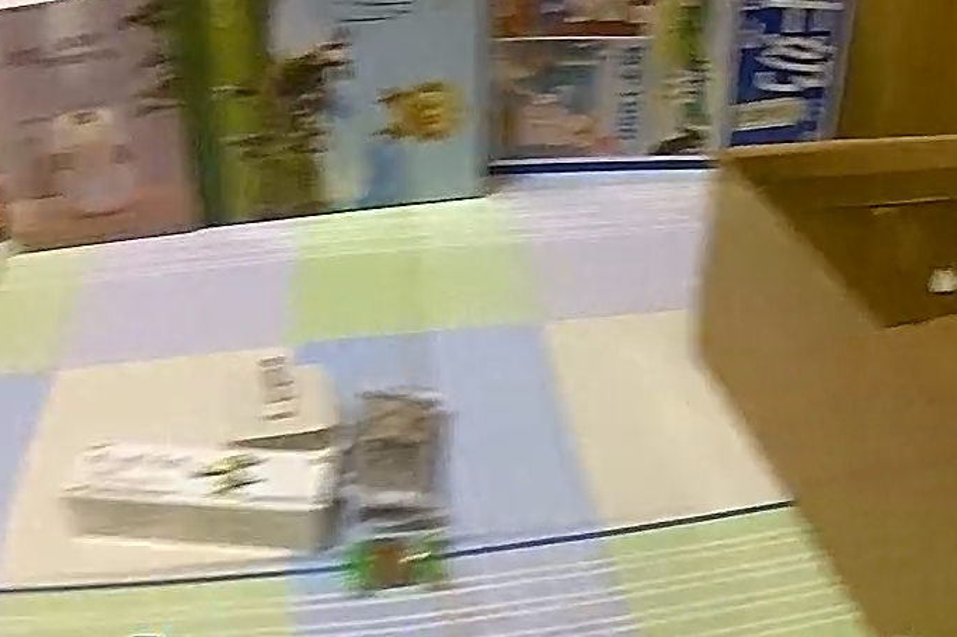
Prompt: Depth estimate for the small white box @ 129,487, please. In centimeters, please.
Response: 45.7 centimeters.

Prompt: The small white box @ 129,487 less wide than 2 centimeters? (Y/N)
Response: N.

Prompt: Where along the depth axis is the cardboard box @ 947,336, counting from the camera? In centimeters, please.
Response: 61.8 centimeters.

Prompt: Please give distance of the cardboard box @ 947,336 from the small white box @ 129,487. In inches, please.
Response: 18.8 inches.

